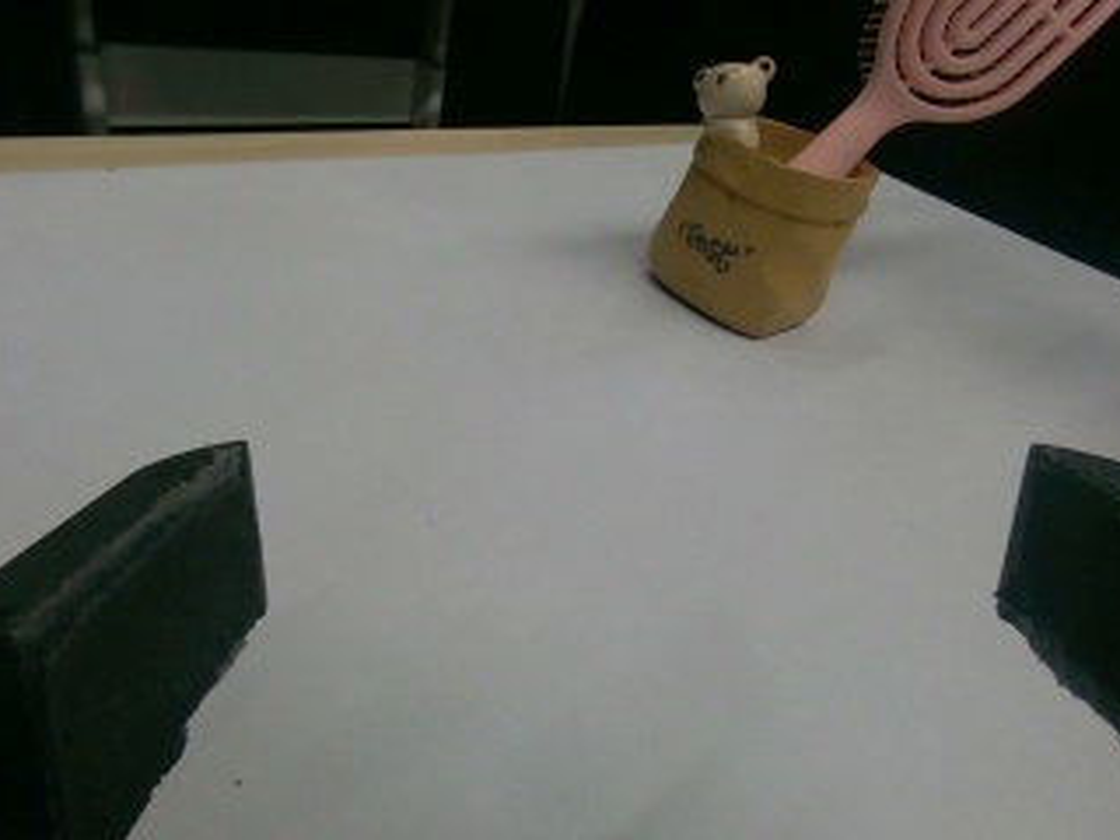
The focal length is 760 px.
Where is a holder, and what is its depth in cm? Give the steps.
Pixel: (757, 222)
Edges: (679, 187), (834, 262)
Span in pixels = √((834 − 679)² + (262 − 187)²) = 172 px
Physical span ≈ 7.6 cm
Depth = focal length × physical span ÷ span in pixels = 760 × 7.6 ÷ 172 = 33.6 cm
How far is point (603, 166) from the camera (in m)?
0.506
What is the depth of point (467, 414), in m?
0.253
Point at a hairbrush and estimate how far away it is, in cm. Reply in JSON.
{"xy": [964, 54], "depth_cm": 30.4}
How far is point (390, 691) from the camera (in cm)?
16.6
